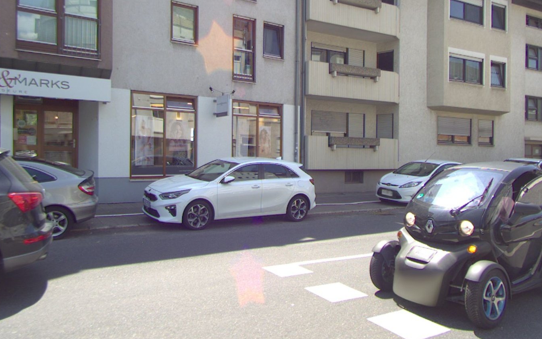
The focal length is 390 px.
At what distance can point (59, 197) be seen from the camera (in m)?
4.07

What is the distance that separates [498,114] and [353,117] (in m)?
8.92

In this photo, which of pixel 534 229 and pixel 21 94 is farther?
pixel 21 94

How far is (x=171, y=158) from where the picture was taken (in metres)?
15.7

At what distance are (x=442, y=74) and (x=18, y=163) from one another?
18.2 metres

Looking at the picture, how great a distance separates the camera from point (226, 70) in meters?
13.4

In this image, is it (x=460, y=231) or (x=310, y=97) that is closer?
(x=460, y=231)

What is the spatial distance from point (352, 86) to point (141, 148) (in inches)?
345

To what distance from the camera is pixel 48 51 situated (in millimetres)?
9753

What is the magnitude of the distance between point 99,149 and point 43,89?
85.1 inches

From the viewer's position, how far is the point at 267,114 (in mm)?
14533

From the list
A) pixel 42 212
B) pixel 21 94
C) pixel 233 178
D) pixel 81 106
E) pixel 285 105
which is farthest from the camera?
pixel 285 105

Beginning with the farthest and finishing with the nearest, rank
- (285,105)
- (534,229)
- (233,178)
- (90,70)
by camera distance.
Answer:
(285,105) > (90,70) > (233,178) > (534,229)

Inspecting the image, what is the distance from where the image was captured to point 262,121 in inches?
682

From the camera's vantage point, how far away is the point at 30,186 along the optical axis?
3.94 metres

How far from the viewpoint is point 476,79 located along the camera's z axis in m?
19.7

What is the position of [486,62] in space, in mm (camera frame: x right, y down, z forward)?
(10526, -5047, 19877)

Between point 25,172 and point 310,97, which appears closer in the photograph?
point 25,172

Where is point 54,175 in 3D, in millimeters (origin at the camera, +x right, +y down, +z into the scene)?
(-2377, 69, 4206)

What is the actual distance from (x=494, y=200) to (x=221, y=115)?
31.7 ft

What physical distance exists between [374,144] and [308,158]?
326 centimetres

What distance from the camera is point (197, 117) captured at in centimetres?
1283

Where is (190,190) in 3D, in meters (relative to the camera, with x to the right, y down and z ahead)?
(-1.69, 0.42, 8.20)
